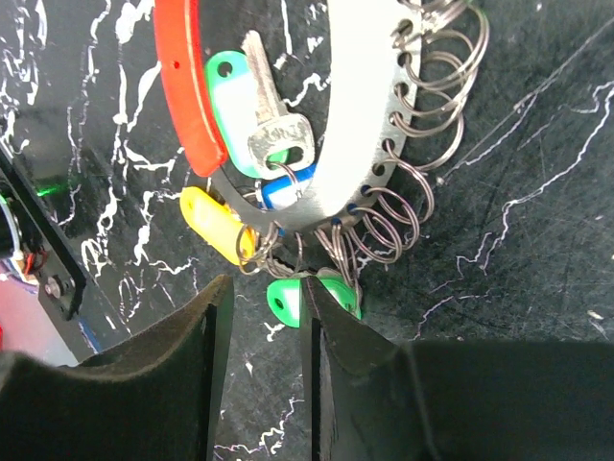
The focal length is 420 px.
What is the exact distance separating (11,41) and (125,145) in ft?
0.45

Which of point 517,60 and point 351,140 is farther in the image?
point 351,140

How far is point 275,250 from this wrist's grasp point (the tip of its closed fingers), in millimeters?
28

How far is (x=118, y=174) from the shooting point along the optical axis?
0.24 metres

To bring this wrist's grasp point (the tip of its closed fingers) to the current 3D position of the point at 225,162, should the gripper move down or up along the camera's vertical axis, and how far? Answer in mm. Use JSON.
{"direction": "up", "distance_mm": 46}

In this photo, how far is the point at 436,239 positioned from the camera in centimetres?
13.3

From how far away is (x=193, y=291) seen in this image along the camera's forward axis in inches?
8.84

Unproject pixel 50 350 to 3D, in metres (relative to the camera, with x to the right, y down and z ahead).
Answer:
(-0.276, 0.128, 0.428)

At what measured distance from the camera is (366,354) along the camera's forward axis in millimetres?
77

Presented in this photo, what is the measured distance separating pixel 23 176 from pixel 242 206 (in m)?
0.27

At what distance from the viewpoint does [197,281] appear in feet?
0.72

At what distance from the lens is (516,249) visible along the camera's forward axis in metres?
0.12

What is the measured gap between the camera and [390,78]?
0.398ft

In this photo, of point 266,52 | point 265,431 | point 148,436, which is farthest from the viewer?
point 265,431

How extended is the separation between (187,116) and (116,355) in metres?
0.10

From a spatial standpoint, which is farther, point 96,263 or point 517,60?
point 96,263

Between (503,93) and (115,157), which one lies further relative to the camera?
(115,157)

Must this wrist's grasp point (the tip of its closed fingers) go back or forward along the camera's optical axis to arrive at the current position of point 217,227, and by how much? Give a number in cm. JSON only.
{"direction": "forward", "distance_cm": 3.4}

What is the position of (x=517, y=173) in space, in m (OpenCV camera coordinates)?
(0.056, -0.015, 0.114)

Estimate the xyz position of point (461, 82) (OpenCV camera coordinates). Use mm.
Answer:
(42, -40, 116)

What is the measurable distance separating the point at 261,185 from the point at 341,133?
0.140ft

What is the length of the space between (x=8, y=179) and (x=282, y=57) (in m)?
0.31

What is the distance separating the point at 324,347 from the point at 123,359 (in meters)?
0.04

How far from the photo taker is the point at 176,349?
80 mm

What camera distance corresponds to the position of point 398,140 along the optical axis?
0.13m

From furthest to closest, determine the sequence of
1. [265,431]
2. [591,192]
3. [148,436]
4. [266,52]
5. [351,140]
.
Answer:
[265,431]
[266,52]
[351,140]
[591,192]
[148,436]

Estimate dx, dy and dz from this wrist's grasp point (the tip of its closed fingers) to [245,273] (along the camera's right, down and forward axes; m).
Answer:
(-0.013, 0.001, 0.044)
